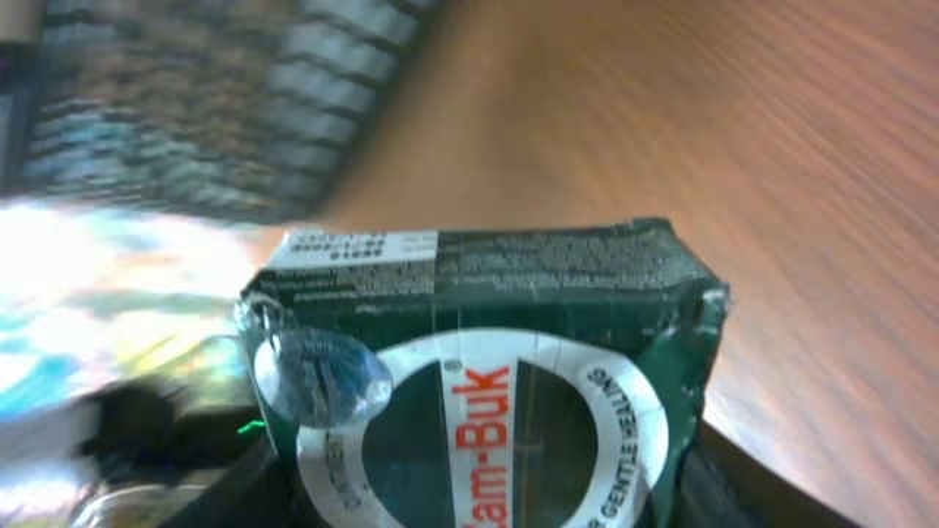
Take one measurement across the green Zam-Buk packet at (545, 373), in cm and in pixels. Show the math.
Real size ≈ 6.2 cm
Endpoints: (253, 377), (709, 371)
Size in pixels = sqrt((709 - 253)^2 + (377 - 371)^2) = 456 px
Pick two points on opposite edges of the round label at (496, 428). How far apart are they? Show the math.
Real size ≈ 5.1 cm
Endpoints: (301, 428), (666, 428)
Size in pixels = 666 - 301 = 365 px
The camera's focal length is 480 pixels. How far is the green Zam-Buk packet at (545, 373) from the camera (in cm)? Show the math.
Distance = focal length * real size / size in pixels = 480 * 6.2 / 456 = 6.5 cm
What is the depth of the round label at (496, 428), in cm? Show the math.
Distance = focal length * real size / size in pixels = 480 * 5.1 / 365 = 6.7 cm
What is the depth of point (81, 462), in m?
0.395
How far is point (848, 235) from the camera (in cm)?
17.6
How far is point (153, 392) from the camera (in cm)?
46.5
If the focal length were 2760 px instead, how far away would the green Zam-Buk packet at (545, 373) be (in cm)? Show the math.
Distance = focal length * real size / size in pixels = 2760 * 6.2 / 456 = 37.5 cm
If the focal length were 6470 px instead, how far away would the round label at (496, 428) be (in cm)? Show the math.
Distance = focal length * real size / size in pixels = 6470 * 5.1 / 365 = 90.4 cm
